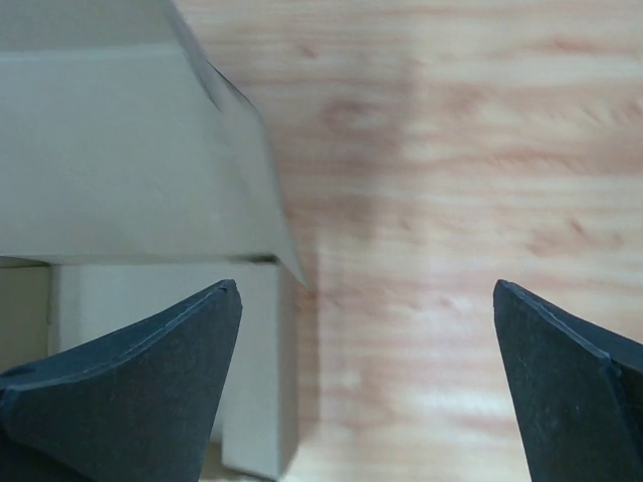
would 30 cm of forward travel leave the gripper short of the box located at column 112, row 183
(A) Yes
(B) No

(B) No

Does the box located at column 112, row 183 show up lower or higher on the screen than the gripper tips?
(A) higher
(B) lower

(A) higher

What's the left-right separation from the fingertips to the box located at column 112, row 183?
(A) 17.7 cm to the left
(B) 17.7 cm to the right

(A) 17.7 cm to the left

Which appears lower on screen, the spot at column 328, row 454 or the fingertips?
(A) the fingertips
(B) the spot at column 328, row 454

(B) the spot at column 328, row 454

